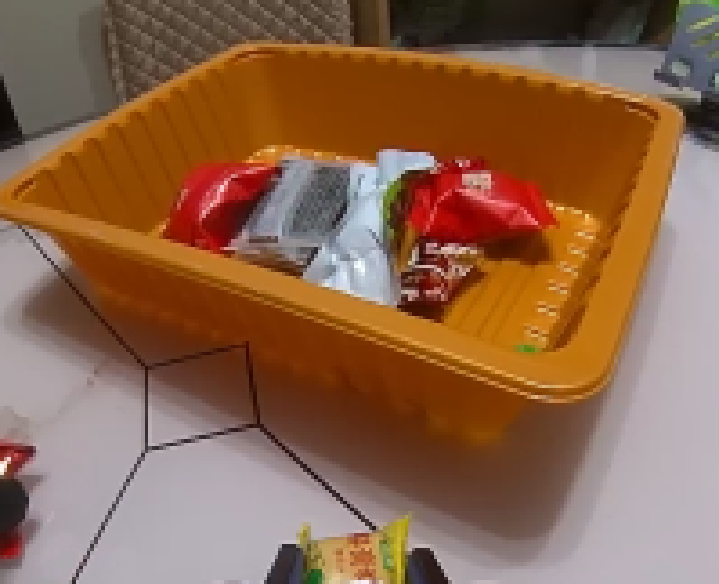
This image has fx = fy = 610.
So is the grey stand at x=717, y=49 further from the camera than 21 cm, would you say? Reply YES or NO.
YES.

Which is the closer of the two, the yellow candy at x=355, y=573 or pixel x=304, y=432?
The yellow candy at x=355, y=573.

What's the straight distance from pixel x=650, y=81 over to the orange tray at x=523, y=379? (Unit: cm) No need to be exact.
47 cm.

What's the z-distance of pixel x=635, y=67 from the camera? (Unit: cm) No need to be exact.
52 cm.

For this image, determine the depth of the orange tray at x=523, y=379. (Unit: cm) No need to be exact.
14 cm.

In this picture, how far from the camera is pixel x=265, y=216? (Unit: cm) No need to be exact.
29 cm.

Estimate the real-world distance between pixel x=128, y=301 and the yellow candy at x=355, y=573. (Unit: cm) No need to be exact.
20 cm.

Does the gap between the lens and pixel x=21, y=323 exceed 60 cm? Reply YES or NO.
NO.

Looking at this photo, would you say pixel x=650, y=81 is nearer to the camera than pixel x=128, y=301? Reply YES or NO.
NO.

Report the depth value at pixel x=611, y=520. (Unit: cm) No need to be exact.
18 cm.

